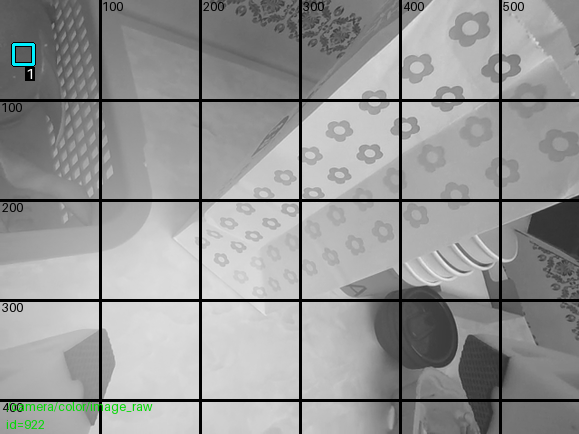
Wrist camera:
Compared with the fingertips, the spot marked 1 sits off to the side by 15.8 cm left.
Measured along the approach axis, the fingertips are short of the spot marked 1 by 16.2 cm.
